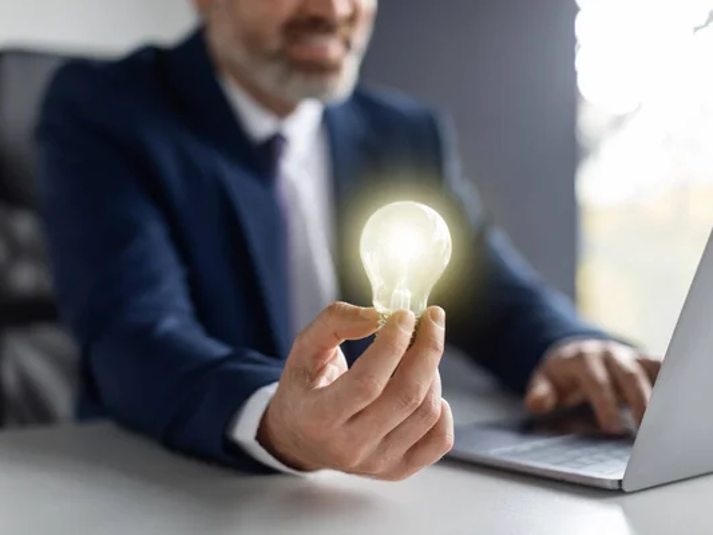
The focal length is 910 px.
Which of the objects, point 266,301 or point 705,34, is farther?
point 705,34

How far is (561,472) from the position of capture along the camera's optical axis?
21.0 inches

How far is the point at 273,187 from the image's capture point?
1051 millimetres

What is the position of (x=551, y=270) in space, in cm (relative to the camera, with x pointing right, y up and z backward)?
(37, -1, -172)

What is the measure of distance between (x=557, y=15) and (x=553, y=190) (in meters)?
0.32

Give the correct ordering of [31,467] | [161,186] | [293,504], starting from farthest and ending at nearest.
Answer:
1. [161,186]
2. [31,467]
3. [293,504]

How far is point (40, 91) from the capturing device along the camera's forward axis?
1.14 meters

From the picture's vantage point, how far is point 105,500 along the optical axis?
530mm

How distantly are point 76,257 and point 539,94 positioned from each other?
3.45ft

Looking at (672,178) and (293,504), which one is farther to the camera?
(672,178)

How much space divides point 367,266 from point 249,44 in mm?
711

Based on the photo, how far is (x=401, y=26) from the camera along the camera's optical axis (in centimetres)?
169

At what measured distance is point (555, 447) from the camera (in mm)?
614

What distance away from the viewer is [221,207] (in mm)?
1017

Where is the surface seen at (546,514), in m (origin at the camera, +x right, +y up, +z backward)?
(0.10, -0.13, -0.48)

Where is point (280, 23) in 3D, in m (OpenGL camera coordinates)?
(-0.09, 0.30, -1.11)

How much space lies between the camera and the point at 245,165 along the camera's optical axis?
1.04 metres

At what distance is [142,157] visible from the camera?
99 centimetres

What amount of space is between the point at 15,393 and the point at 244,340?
345 millimetres

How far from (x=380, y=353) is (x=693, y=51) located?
4.44 feet

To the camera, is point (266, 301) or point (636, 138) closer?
point (266, 301)

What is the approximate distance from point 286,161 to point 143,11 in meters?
0.91

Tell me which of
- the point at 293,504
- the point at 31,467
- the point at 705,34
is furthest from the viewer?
the point at 705,34
